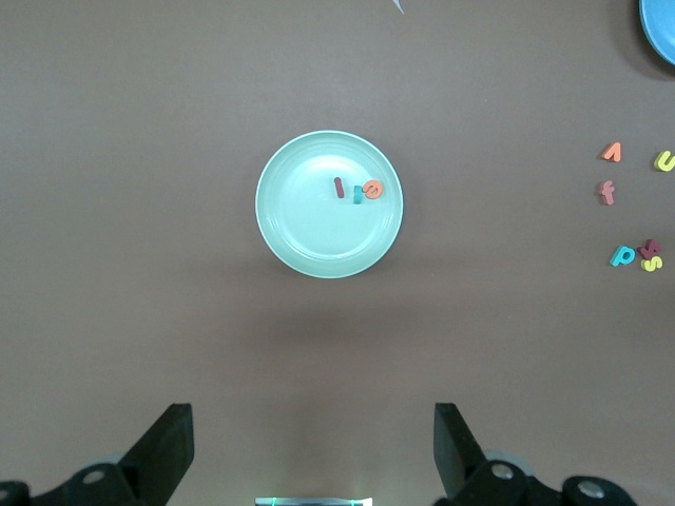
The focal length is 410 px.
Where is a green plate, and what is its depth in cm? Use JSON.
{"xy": [327, 236], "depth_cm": 57.3}
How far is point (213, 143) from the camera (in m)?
0.552
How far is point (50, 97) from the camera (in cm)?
53.9
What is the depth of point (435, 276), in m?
0.592
